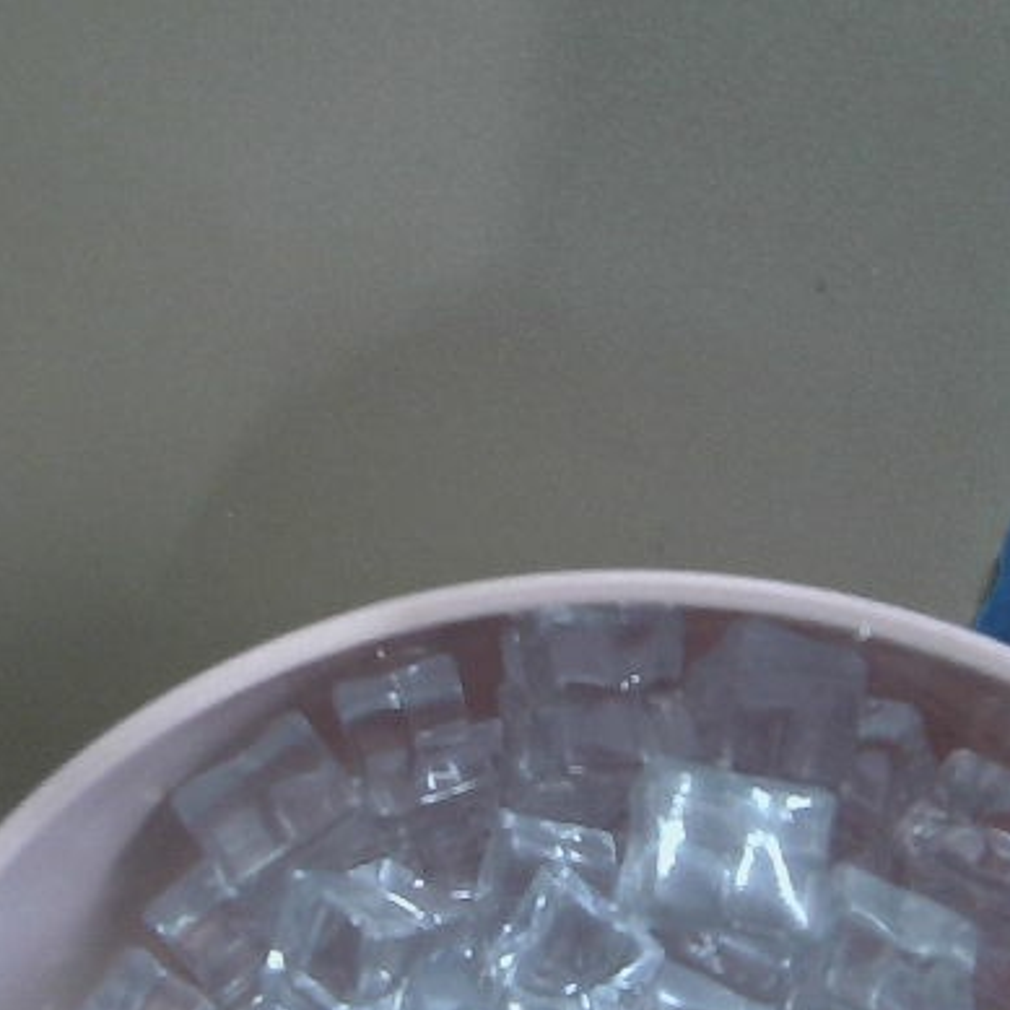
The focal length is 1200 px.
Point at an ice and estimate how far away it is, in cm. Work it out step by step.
Position in the image: (271, 795)
Opposite edges: (200, 844), (328, 755)
Size in the image = √((328 − 200)² + (844 − 755)²) = 156 px
Real size ≈ 2.4 cm
Distance = focal length × real size ÷ size in the image = 1200 × 2.4 ÷ 156 = 18.5 cm
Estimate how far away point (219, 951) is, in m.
0.19
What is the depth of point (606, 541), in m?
0.23
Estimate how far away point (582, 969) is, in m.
0.17
